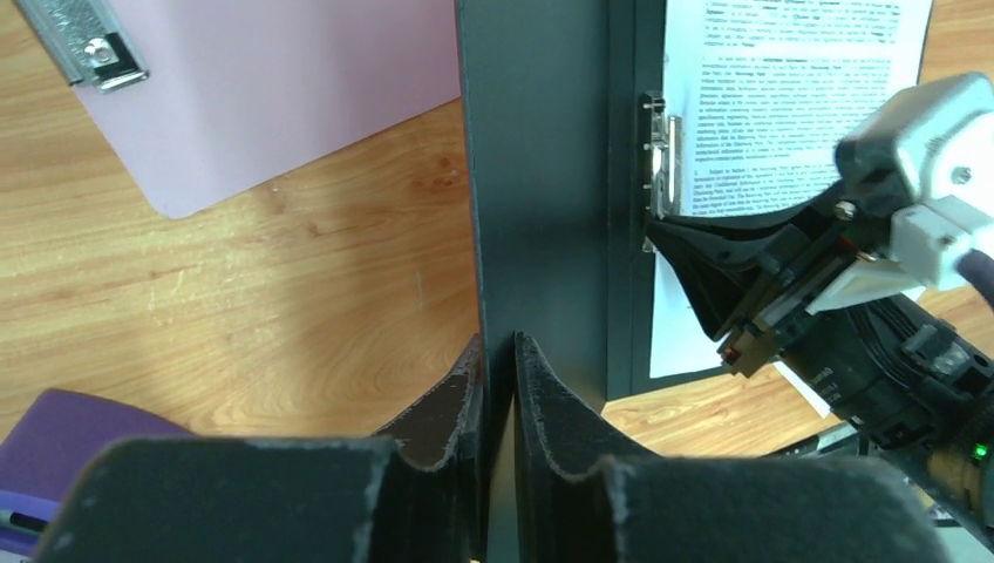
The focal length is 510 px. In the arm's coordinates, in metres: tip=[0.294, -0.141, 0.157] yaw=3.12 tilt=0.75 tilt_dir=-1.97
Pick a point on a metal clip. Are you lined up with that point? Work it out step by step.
Metal clip: at (81, 34)
Where the gripper would land if it went straight down: (417, 266)
Gap right in the picture ≈ -0.139 m
Gap up in the picture ≈ 0.105 m
Picture right, in the arm's axes = (cos(yaw), sin(yaw)) = (cos(3.12), sin(3.12)) = (-1.000, 0.022)
Picture up, in the arm's axes = (-sin(yaw), cos(yaw)) = (-0.022, -1.000)
Move = gap right × picture right + gap up × picture up = -0.139 × (-1.000, 0.022) + 0.105 × (-0.022, -1.000) = (0.137, -0.108) m
New position = tip + move = (0.294, -0.141) + (0.137, -0.108) = (0.431, -0.249) m
Length of the move = √(0.137² + (-0.108)²) = 0.174 m
Lined up (within 0.02 m)? 0.174 ≥ 0.02, so no
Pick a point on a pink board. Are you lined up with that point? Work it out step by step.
Pink board: at (284, 76)
Where the gripper would land if it went straight down: (417, 266)
Gap right in the picture ≈ -0.063 m
Gap up in the picture ≈ 0.096 m
Picture right, in the arm's axes = (cos(yaw), sin(yaw)) = (cos(3.12), sin(3.12)) = (-1.000, 0.022)
Picture up, in the arm's axes = (-sin(yaw), cos(yaw)) = (-0.022, -1.000)
Move = gap right × picture right + gap up × picture up = -0.063 × (-1.000, 0.022) + 0.096 × (-0.022, -1.000) = (0.061, -0.097) m
New position = tip + move = (0.294, -0.141) + (0.061, -0.097) = (0.355, -0.238) m
Length of the move = √(0.061² + (-0.097)²) = 0.115 m
Lined up (within 0.02 m)? 0.115 ≥ 0.02, so no
